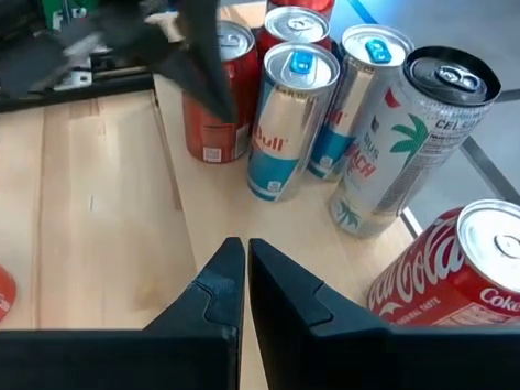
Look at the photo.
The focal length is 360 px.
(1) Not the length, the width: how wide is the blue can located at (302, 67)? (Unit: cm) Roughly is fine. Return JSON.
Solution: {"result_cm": 5}
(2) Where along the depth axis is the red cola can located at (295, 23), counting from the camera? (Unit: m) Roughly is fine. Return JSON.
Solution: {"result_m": 0.29}
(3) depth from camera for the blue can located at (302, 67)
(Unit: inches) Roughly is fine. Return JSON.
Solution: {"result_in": 9}
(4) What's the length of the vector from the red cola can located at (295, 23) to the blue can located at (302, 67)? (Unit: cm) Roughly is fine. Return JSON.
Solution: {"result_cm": 7}
